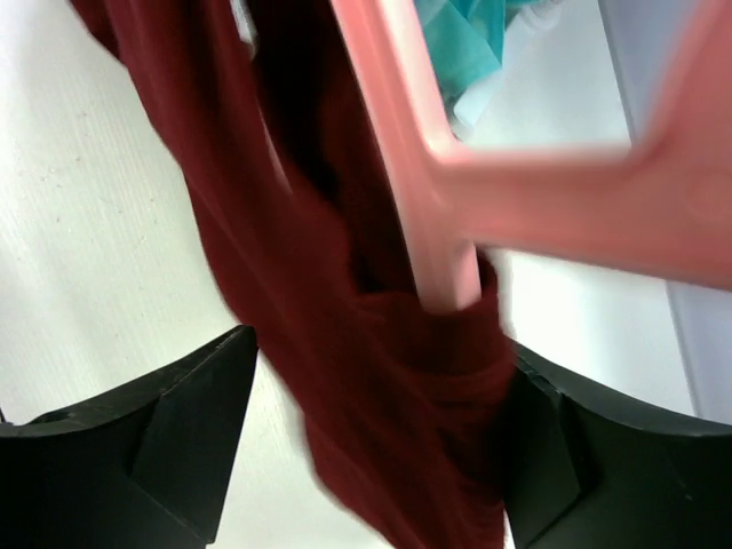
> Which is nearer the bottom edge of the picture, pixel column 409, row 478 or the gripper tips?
pixel column 409, row 478
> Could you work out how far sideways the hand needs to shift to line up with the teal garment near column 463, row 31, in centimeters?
right by 9.2
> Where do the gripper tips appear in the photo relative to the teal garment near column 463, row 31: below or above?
below
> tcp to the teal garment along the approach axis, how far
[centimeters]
35.9
